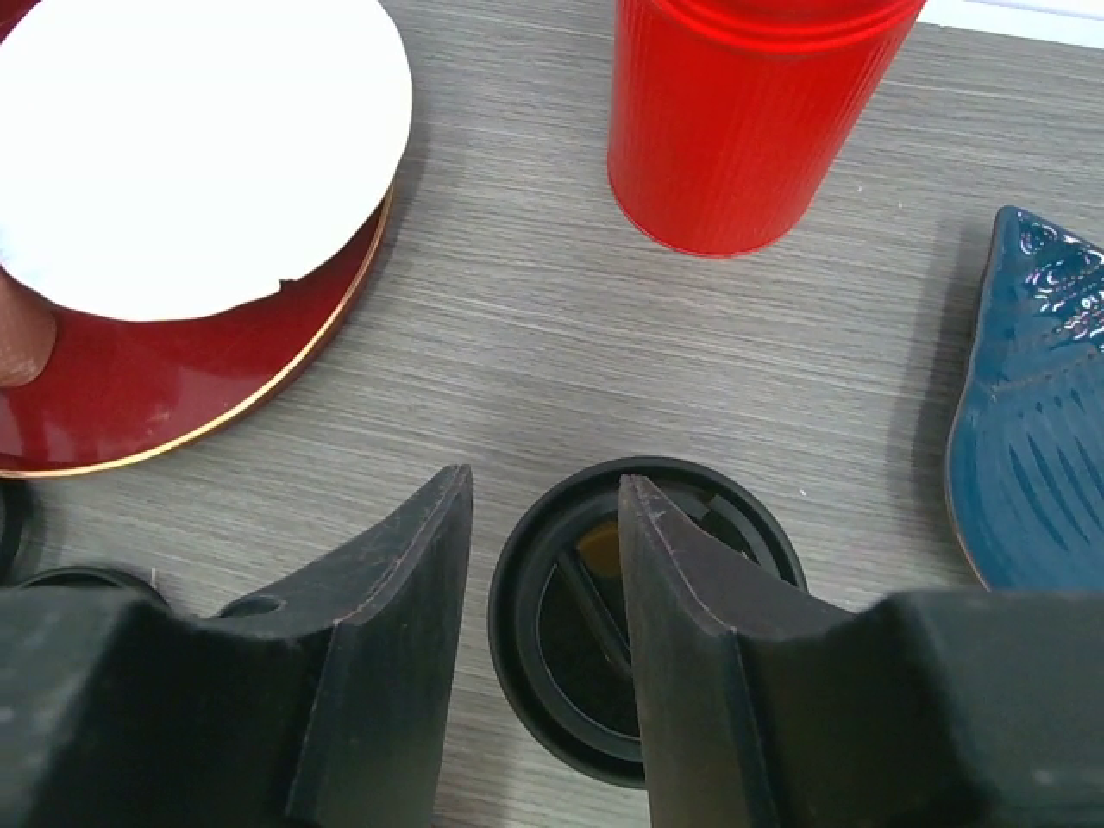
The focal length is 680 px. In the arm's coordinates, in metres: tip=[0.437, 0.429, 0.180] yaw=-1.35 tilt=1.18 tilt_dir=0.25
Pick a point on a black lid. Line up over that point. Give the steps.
Black lid: at (558, 625)
Going straight down, the gripper lands at: (552, 517)
Error right in the picture ~ 0.001 m
Error up in the picture ~ -0.027 m
Picture right, in the arm's axes = (cos(yaw), sin(yaw)) = (cos(-1.35), sin(-1.35)) = (0.219, -0.976)
Picture up, in the arm's axes = (-sin(yaw), cos(yaw)) = (0.976, 0.219)
Move = error right * picture right + error up * picture up = 0.001 * (0.219, -0.976) + (-0.027) * (0.976, 0.219) = (-0.026, -0.007) m
New position = tip + move = (0.437, 0.429) + (-0.026, -0.007) = (0.411, 0.422) m
Length of the move = sqrt((-0.026)**2 + (-0.007)**2) = 0.027 m
Lined up already (within 0.02 m)? 0.027 >= 0.02, so no
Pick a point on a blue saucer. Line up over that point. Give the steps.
Blue saucer: at (1025, 447)
Going straight down, the gripper lands at: (552, 517)
Error right in the picture ~ 0.193 m
Error up in the picture ~ 0.046 m
Picture right, in the arm's axes = (cos(yaw), sin(yaw)) = (cos(-1.35), sin(-1.35)) = (0.219, -0.976)
Picture up, in the arm's axes = (-sin(yaw), cos(yaw)) = (0.976, 0.219)
Move = error right * picture right + error up * picture up = 0.193 * (0.219, -0.976) + 0.046 * (0.976, 0.219) = (0.087, -0.178) m
New position = tip + move = (0.437, 0.429) + (0.087, -0.178) = (0.524, 0.251) m
Length of the move = sqrt(0.087**2 + (-0.178)**2) = 0.198 m
Lined up already (within 0.02 m)? 0.198 >= 0.02, so no
